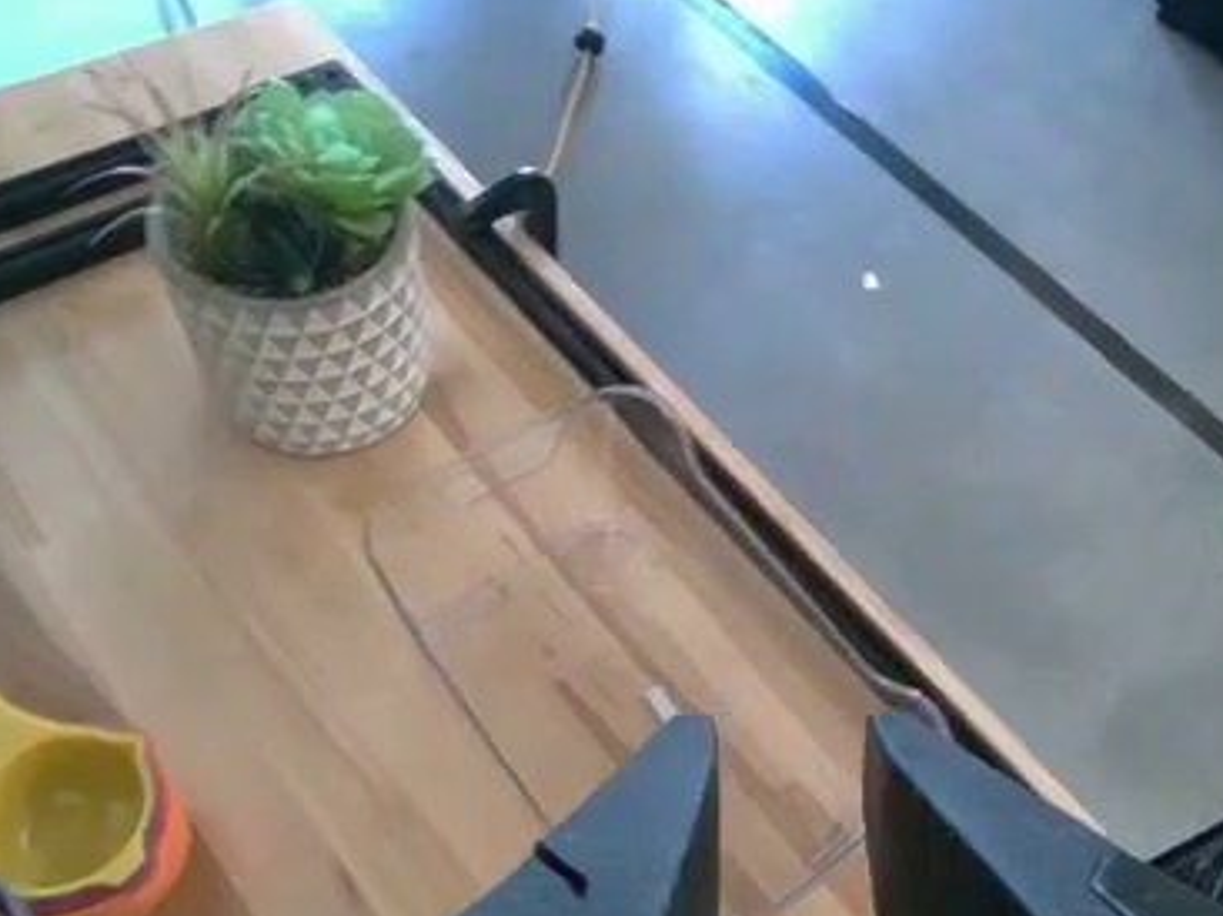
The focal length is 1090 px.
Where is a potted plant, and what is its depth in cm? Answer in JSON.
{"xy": [289, 178], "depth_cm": 51.0}
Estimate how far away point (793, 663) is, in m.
0.606
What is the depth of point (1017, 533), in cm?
174.3
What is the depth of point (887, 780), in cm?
9.4
